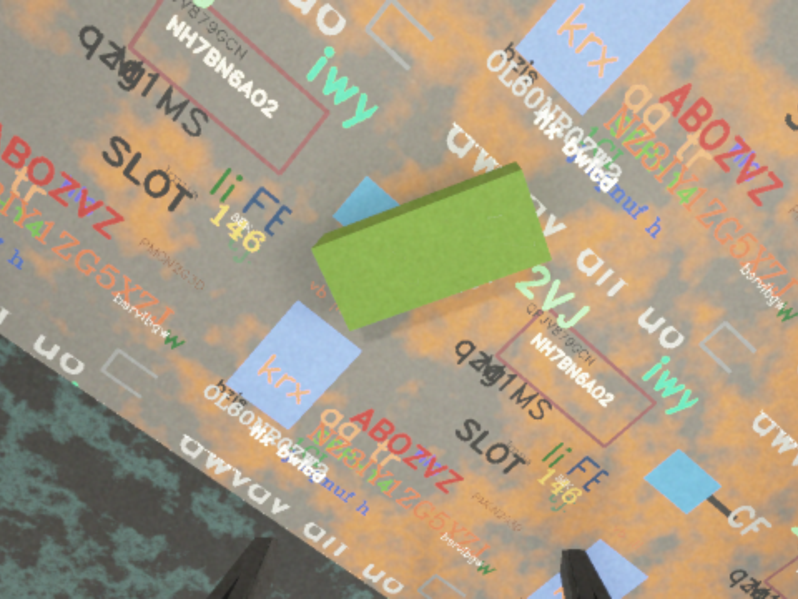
The axial distance from the jaws to the block at (433, 247) is 0.147 meters.
In the gripper's frame, the block at (433, 247) sits relative to its pointing line, up or down, at 0.031 meters up.
The arm brings its fingertips to the spot at (92, 177) by translating the gripper 0.164 meters to the left, 0.056 meters up and 0.173 meters forward.
For the tool tip to get to the spot at (704, 243), move it 0.124 meters to the right, 0.025 meters up and 0.176 meters forward.
